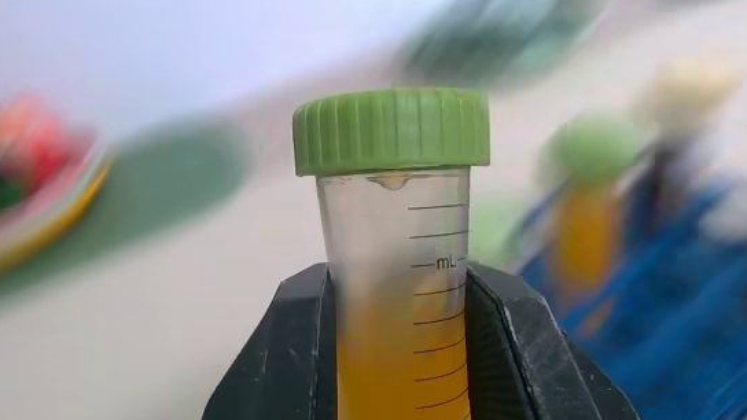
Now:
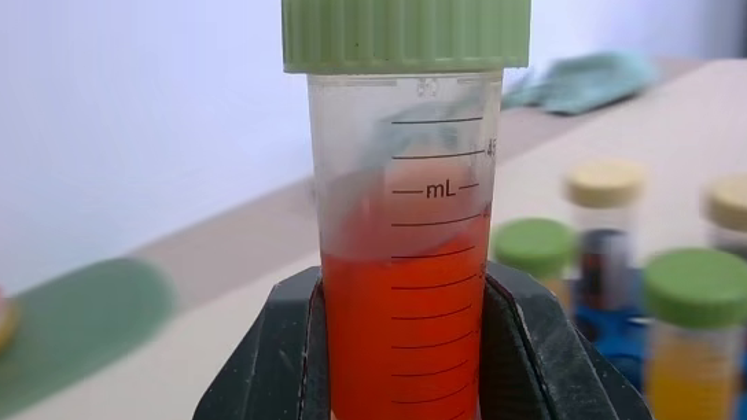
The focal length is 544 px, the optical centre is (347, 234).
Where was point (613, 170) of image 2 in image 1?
[698, 79]
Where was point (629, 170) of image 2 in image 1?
[717, 80]
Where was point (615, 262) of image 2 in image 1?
[682, 177]
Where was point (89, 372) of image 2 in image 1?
[172, 228]
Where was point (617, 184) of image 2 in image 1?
[698, 95]
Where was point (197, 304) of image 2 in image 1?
[269, 174]
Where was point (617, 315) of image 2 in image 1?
[673, 230]
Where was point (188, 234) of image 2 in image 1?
[267, 103]
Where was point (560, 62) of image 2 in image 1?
out of view
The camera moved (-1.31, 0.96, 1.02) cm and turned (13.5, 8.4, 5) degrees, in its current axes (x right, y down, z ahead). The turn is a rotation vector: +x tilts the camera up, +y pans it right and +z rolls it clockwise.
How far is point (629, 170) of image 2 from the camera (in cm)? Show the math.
In image 1: (717, 80)
Lens distortion: small
With the camera's turn undone = (717, 80) rotated by (-13.5, -8.4, -5) degrees = (591, 194)
Parallax in x = 591 - 629 = -38 px
Pixels from centre = 591 - 347 = 244 px
Depth = (focal length · move right - pixels from centre · move ahead) / parallax = (544 · (-1.31) - 244 · 1.02) / (-38) = (-712.64 - 248.88) / (-38) = -961.52 / (-38) = 25.3 cm
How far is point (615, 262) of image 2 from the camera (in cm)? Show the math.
In image 1: (682, 177)
Lens distortion: small
With the camera's turn undone = (682, 177) rotated by (-13.5, -8.4, -5) degrees = (579, 282)
Parallax in x = 579 - 615 = -36 px
Pixels from centre = 579 - 347 = 232 px
Depth = (focal length · move right - pixels from centre · move ahead) / parallax = (544 · (-1.31) - 232 · 1.02) / (-36) = (-712.64 - 236.64) / (-36) = -949.28 / (-36) = 26.4 cm
